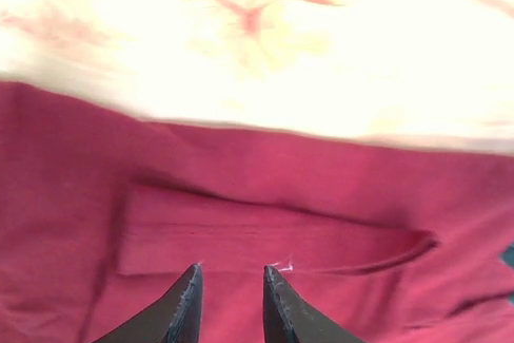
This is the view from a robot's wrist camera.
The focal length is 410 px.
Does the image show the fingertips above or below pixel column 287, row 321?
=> above
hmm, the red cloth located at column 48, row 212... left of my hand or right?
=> left
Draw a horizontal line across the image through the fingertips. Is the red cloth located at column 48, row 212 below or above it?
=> above
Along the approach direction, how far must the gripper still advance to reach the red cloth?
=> 3 centimetres
